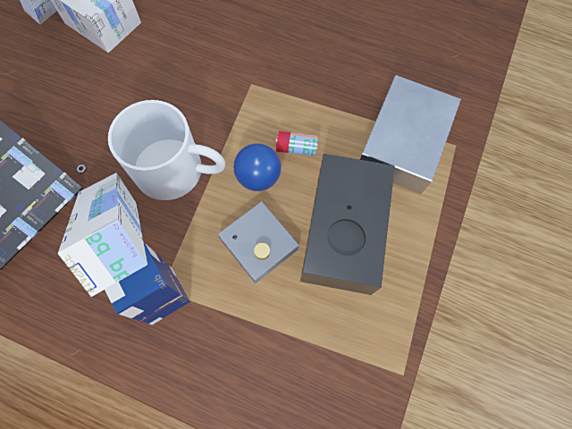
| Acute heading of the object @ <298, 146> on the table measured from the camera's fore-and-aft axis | 86° |
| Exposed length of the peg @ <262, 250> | 1 centimetre |
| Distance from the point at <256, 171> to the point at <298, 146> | 8 centimetres |
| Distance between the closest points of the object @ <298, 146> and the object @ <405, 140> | 5 centimetres |
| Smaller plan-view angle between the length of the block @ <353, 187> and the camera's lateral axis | 79° |
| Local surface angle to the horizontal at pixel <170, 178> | 90° |
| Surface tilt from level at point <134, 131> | 90° |
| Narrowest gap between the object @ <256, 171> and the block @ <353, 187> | 5 centimetres |
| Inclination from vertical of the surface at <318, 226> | 90° |
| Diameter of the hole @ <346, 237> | 4 centimetres |
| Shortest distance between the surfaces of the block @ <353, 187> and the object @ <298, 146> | 2 centimetres |
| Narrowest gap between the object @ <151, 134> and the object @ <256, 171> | 1 centimetre |
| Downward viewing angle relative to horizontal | 71° |
